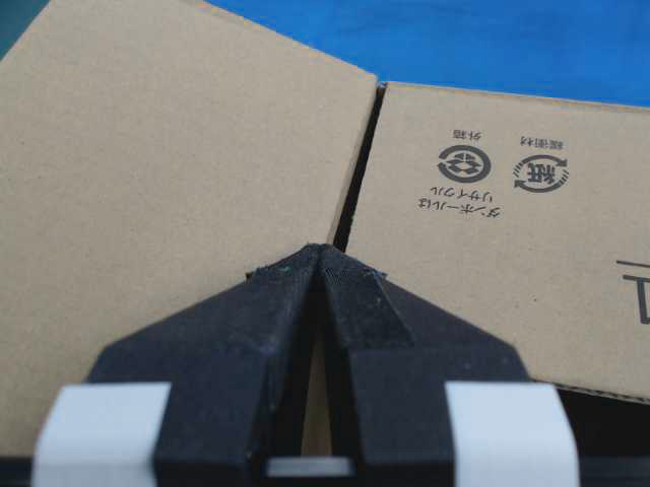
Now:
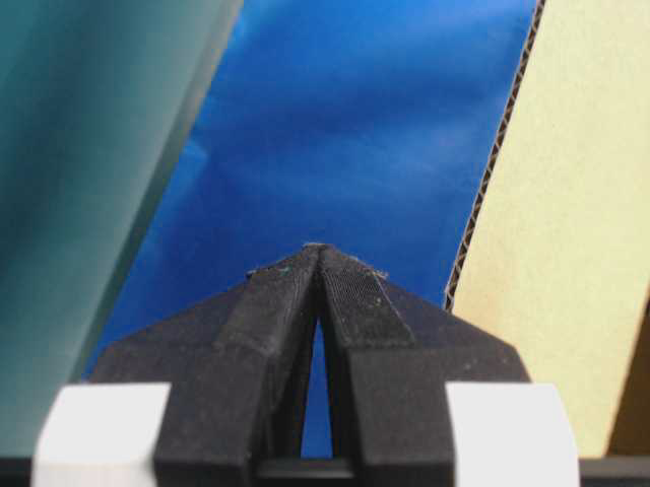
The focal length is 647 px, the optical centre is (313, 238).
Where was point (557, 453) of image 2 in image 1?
on the gripper
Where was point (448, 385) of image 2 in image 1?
on the gripper
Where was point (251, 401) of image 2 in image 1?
on the gripper
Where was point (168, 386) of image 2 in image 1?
on the gripper
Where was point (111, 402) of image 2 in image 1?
on the gripper
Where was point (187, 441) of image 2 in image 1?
on the gripper
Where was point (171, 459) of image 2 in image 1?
on the gripper
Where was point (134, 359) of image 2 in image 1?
on the gripper
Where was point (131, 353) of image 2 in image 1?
on the gripper
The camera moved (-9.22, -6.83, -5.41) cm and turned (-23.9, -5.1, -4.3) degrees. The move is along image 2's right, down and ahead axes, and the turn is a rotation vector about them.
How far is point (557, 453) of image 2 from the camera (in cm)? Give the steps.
In image 1: it moves with the camera, so can't triangulate
Estimated depth ≈ 6.4 cm
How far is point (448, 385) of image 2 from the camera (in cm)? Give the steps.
In image 1: it moves with the camera, so can't triangulate
Estimated depth ≈ 7.2 cm
